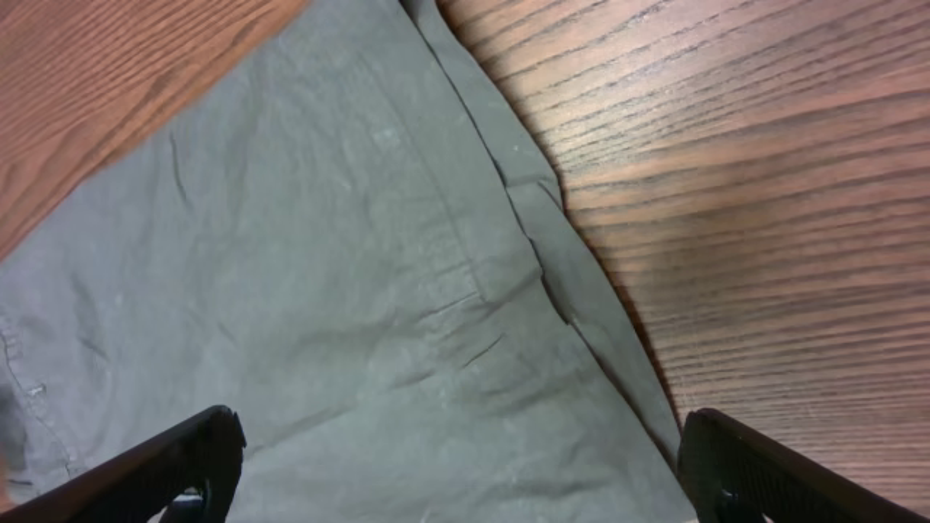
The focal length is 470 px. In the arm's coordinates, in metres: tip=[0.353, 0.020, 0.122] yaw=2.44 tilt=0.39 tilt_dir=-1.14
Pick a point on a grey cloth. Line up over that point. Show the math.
Grey cloth: at (317, 268)
Where the gripper would land: (565, 263)
Error right in the image ~ -0.139 m
Error up in the image ~ -0.017 m
Image right, in the arm's axes = (cos(yaw), sin(yaw)) = (cos(2.44), sin(2.44)) = (-0.764, 0.645)
Image up, in the arm's axes = (-sin(yaw), cos(yaw)) = (-0.645, -0.764)
Move = error right * image right + error up * image up = -0.139 * (-0.764, 0.645) + (-0.017) * (-0.645, -0.764) = (0.117, -0.077) m
New position = tip + move = (0.353, 0.020) + (0.117, -0.077) = (0.470, -0.057) m
Distance to move = sqrt(0.117**2 + (-0.077)**2) = 0.140 m
Lined up already (within 0.02 m)? 0.140 >= 0.02, so no
